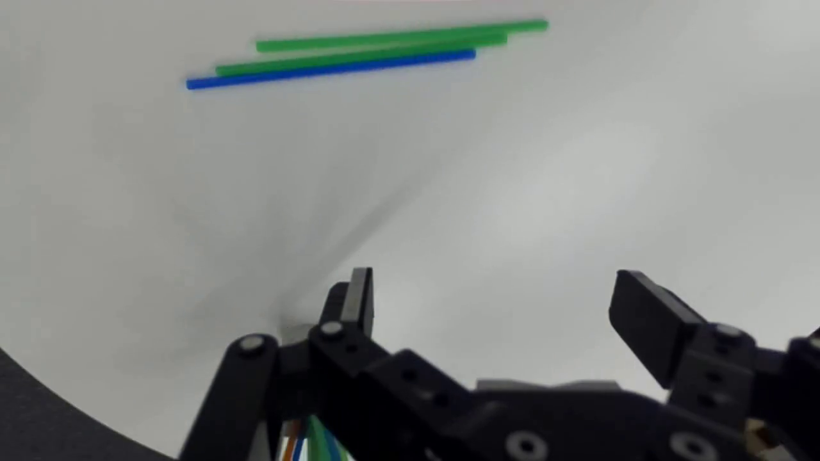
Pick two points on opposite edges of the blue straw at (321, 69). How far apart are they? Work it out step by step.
True span ≈ 25.1 cm
Endpoints: (186, 84), (475, 54)
Span in pixels = sqrt((475 - 186)^2 + (84 - 54)^2) = 291 px
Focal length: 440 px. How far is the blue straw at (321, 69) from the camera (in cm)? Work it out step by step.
Distance from the camera = focal length * true span / span in pixels = 440 * 25.1 / 291 = 38.0 cm
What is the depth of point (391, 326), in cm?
57.0
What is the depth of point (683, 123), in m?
0.46
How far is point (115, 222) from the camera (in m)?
0.43
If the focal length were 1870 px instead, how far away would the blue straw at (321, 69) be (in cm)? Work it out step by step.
Distance from the camera = focal length * true span / span in pixels = 1870 * 25.1 / 291 = 161.3 cm
